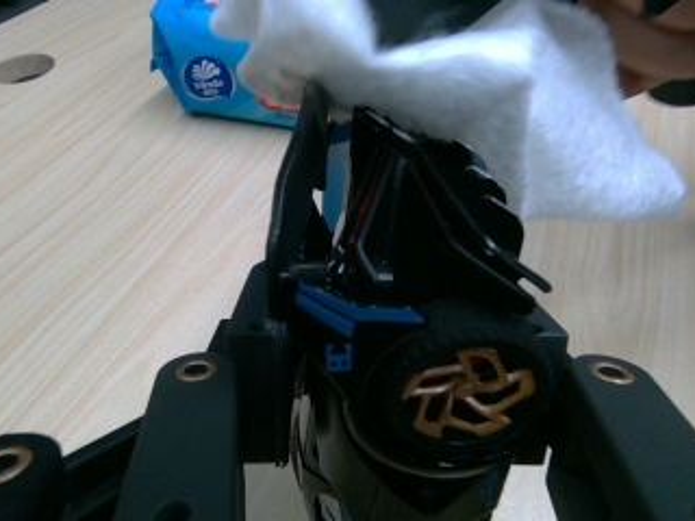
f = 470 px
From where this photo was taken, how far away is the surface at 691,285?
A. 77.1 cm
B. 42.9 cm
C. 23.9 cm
C
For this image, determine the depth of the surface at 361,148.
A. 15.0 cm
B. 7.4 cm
B
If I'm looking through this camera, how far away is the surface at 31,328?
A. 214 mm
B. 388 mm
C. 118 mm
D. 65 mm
A
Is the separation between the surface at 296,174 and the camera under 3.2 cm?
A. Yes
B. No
B
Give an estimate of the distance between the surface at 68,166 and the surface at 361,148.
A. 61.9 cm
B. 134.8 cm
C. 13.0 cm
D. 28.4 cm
D
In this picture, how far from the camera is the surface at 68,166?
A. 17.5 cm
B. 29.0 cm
B
